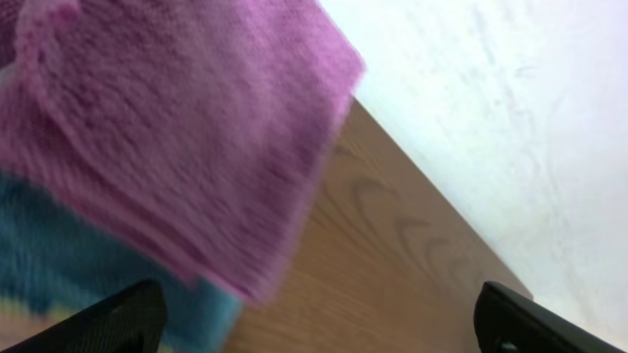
1. Tell me the distance between the camera and the spot at pixel <502, 73>. Measure in centimeters. Roughly is fine. Digits only.
36
2. Tell me the distance between the camera and the spot at pixel <552, 212>. Measure in centimeters. Roughly is fine. Digits only.
58
3. Tell me the distance between the camera and the spot at pixel <627, 33>. Measure in centimeters. Roughly is fine. Digits only.
29
